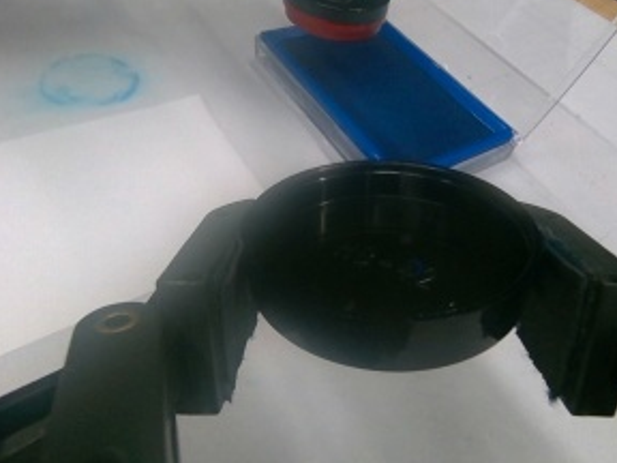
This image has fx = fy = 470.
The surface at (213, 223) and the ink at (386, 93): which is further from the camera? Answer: The ink at (386, 93)
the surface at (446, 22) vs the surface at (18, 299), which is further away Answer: The surface at (446, 22)
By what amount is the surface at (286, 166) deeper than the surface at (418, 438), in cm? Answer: Around 7.1 centimeters
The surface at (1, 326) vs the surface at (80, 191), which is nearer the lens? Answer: The surface at (1, 326)
